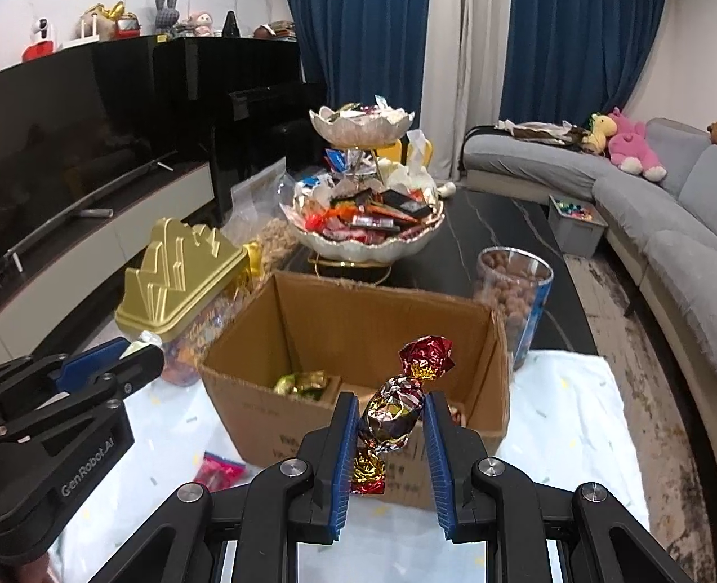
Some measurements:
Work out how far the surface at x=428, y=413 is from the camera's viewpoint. 10.1 cm
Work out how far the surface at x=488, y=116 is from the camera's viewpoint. 224.8 cm
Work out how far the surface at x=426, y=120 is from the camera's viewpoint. 231.5 cm
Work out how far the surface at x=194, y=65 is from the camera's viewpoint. 142.1 cm
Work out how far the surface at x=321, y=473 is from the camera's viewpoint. 7.4 cm
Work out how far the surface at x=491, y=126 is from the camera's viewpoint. 203.8 cm
